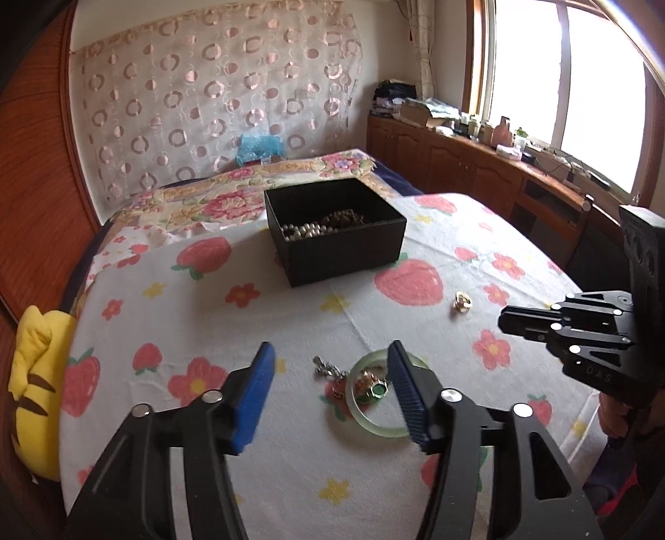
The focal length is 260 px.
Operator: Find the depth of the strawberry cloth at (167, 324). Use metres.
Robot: around 0.216 m
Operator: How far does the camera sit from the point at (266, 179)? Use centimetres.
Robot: around 118.5 cm
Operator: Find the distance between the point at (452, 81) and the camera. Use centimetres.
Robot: around 138.1 cm
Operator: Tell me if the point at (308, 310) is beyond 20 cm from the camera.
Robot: yes
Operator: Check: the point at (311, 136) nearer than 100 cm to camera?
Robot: no
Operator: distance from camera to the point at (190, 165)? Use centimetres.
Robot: around 164.3 cm
